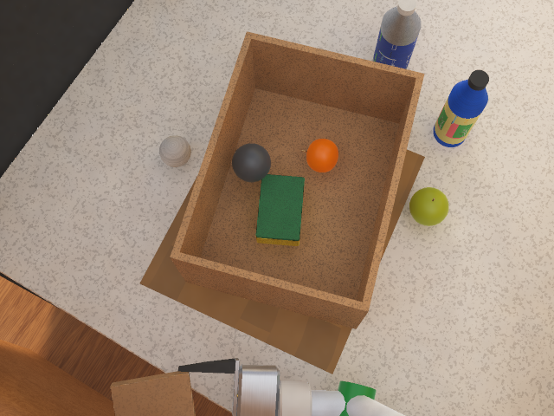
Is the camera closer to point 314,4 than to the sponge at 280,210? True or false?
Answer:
False
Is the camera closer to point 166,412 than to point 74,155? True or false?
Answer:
True
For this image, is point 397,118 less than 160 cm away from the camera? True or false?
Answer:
True
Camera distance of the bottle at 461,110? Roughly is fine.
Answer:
109 cm
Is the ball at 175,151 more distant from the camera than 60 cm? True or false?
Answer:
True
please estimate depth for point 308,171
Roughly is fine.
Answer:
120 cm
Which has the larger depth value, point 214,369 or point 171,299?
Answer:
Point 171,299
